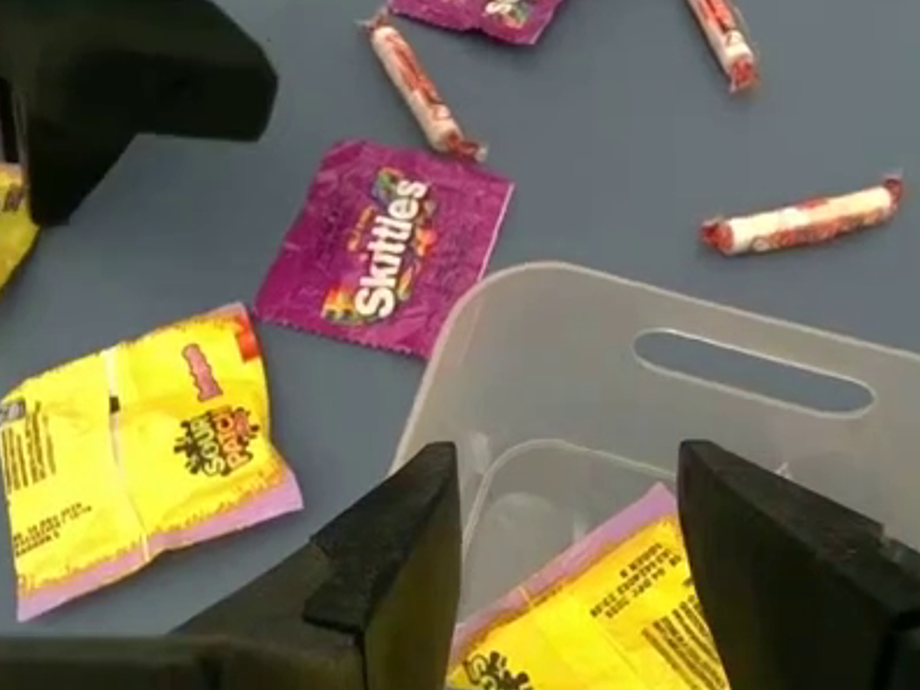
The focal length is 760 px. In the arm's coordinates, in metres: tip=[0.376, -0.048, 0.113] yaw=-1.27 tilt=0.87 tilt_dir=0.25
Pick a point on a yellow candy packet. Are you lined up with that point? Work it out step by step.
Yellow candy packet: at (591, 660)
Spot straight below the gripper: (519, 605)
Offset right in the image ≈ 0.016 m
Offset up in the image ≈ -0.012 m
Image right, in the arm's axes = (cos(yaw), sin(yaw)) = (cos(-1.27), sin(-1.27)) = (0.296, -0.955)
Image up, in the arm's axes = (-sin(yaw), cos(yaw)) = (0.955, 0.296)
Move = offset right * image right + offset up * image up = 0.016 * (0.296, -0.955) + (-0.012) * (0.955, 0.296) = (-0.007, -0.019) m
Goal = tip + move = (0.376, -0.048) + (-0.007, -0.019) = (0.369, -0.067) m
Length of the move = sqrt((-0.007)^2 + (-0.019)^2) = 0.02025 m
Lined up (within 0.02 m)? 0.02025 >= 0.02, so no
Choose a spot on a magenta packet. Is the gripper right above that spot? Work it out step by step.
Magenta packet: at (389, 240)
Spot straight below the gripper: (519, 605)
Offset right in the image ≈ -0.042 m
Offset up in the image ≈ 0.129 m
Image right, in the arm's axes = (cos(yaw), sin(yaw)) = (cos(-1.27), sin(-1.27)) = (0.296, -0.955)
Image up, in the arm's axes = (-sin(yaw), cos(yaw)) = (0.955, 0.296)
Move = offset right * image right + offset up * image up = -0.042 * (0.296, -0.955) + 0.129 * (0.955, 0.296) = (0.111, 0.078) m
Goal = tip + move = (0.376, -0.048) + (0.111, 0.078) = (0.487, 0.030) m
Length of the move = sqrt(0.111^2 + 0.078^2) = 0.136 m
Lined up (within 0.02 m)? 0.136 >= 0.02, so no
